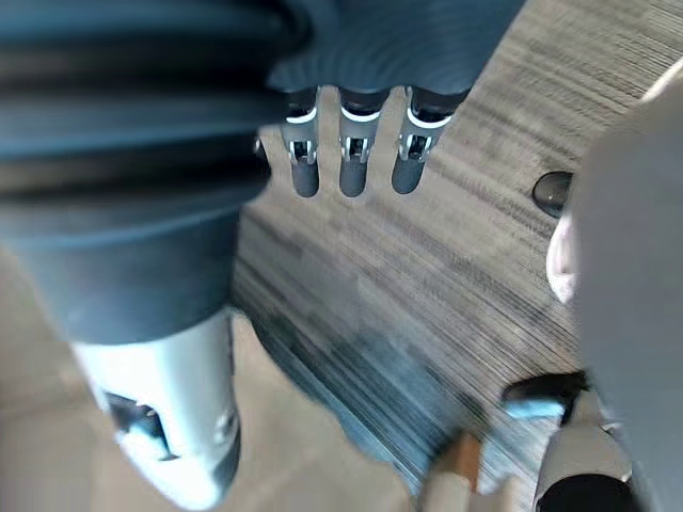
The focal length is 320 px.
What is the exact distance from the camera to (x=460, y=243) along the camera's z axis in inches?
26.72

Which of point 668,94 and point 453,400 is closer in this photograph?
point 668,94

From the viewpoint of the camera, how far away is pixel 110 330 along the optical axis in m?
0.075

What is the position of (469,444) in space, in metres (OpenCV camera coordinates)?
(0.303, 0.392, 0.718)

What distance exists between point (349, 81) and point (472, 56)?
0.027 m

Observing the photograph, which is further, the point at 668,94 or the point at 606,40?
the point at 606,40

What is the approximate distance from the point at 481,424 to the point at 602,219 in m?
0.704

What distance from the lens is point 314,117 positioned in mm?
123

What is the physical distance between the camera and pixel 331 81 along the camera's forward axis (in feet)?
0.228

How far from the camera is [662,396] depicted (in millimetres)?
141

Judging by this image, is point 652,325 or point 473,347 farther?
point 473,347

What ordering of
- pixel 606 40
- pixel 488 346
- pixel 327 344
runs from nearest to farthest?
1. pixel 606 40
2. pixel 488 346
3. pixel 327 344

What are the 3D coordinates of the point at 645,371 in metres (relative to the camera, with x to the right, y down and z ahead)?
(0.147, 0.049, 0.150)

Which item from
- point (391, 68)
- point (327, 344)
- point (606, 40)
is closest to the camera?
point (391, 68)

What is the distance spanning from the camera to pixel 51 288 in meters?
0.067

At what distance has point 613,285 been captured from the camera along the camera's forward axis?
0.166 metres

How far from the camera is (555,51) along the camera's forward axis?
0.549 m

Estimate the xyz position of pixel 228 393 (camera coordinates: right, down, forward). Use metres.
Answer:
(-0.035, 0.043, 0.110)

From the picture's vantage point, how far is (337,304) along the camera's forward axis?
0.864 m

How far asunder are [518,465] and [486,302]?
0.377 meters

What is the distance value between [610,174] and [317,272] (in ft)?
2.420

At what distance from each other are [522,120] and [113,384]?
0.710 m

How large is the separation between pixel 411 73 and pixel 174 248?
0.063m
